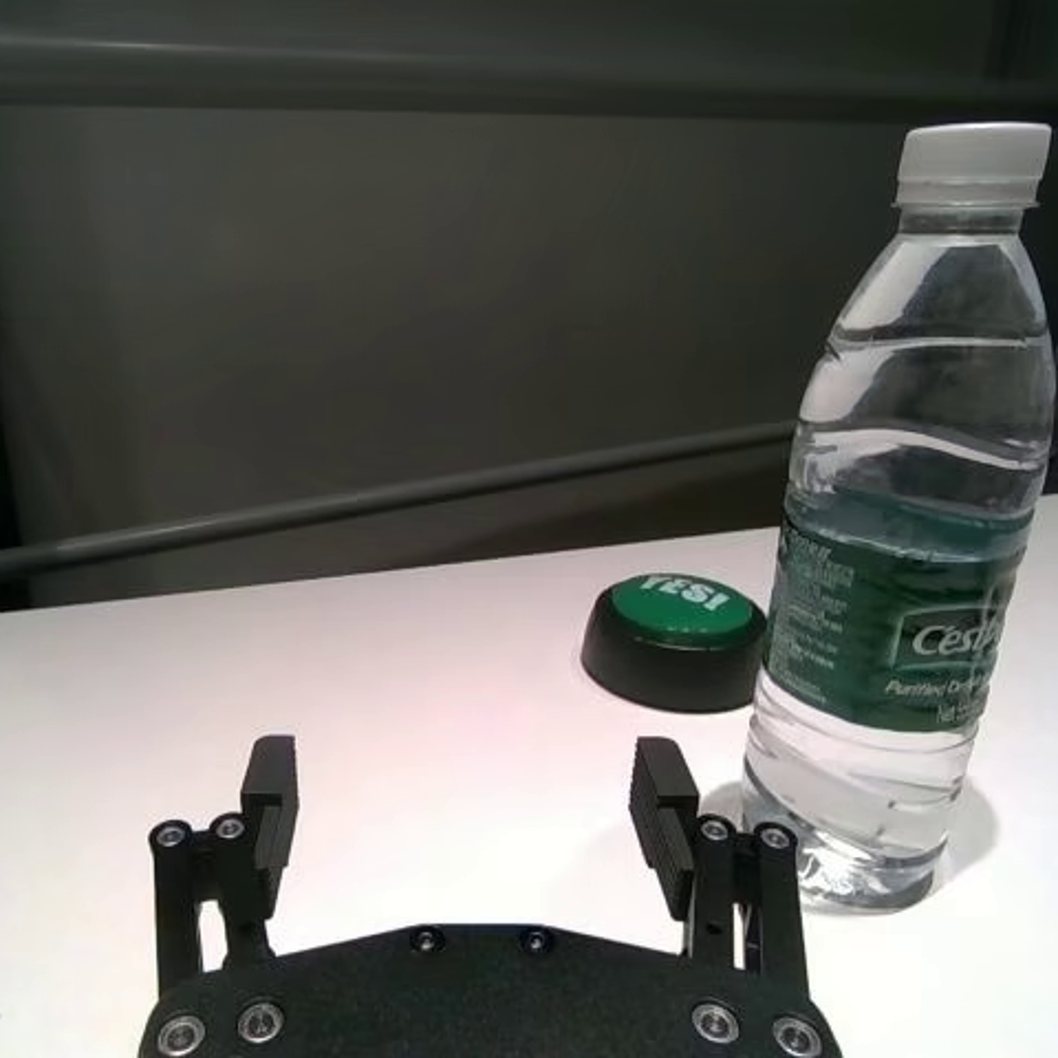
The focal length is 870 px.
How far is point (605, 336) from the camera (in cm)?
109.8
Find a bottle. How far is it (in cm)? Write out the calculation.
Position in the image: (900, 532)
Opposite edges: (848, 911), (970, 127)
Apparent size = √((970 − 848)² + (911 − 127)²) = 793 px
Physical size ≈ 22.6 cm
Depth = focal length × physical size / apparent size = 870 × 22.6 / 793 = 24.8 cm
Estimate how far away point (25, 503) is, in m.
0.919
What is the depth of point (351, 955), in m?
0.105
